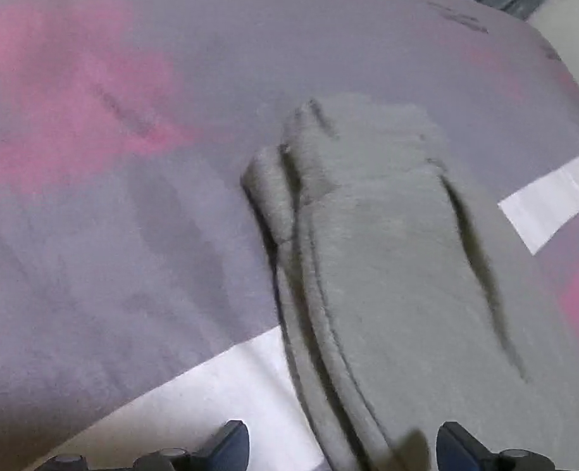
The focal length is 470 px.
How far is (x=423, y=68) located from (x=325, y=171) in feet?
0.755

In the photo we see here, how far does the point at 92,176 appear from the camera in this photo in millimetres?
158

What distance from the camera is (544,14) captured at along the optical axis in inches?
58.86

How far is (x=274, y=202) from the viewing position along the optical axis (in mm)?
186

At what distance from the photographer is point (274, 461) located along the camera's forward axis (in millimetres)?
144

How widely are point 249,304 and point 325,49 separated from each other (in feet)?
0.646

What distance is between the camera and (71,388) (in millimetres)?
121

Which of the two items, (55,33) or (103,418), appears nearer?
(103,418)

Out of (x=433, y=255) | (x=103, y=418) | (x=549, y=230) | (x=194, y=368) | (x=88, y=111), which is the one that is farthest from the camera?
(x=549, y=230)

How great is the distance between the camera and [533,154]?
1.476 feet

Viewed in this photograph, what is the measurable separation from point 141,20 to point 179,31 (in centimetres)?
2.1

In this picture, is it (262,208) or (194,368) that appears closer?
(194,368)

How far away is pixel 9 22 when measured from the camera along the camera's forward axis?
0.536 ft

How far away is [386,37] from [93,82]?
26.6cm

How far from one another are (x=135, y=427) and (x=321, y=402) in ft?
0.221

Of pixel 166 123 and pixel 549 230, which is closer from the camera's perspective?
pixel 166 123

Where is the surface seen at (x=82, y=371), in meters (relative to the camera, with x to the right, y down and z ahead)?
(-0.063, 0.038, 0.126)

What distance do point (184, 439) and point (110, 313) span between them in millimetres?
45

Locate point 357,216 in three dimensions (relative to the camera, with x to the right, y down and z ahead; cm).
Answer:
(2.8, -0.8, 19.8)

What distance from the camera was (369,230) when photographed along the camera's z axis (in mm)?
196

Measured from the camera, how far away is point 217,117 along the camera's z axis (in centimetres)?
20.5

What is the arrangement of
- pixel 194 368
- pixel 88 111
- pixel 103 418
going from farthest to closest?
pixel 88 111 → pixel 194 368 → pixel 103 418

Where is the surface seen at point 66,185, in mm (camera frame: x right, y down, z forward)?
(-78, -20, 151)
